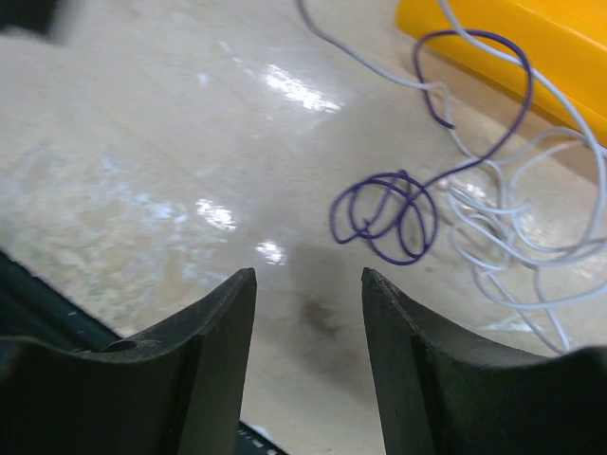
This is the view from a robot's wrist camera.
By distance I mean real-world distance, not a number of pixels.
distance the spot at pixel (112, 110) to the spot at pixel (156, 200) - 55 millimetres.
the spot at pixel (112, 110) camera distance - 199 millimetres.
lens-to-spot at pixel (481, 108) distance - 170 millimetres.
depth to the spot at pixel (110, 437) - 49 millimetres.
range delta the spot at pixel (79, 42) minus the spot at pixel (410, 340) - 120 millimetres.
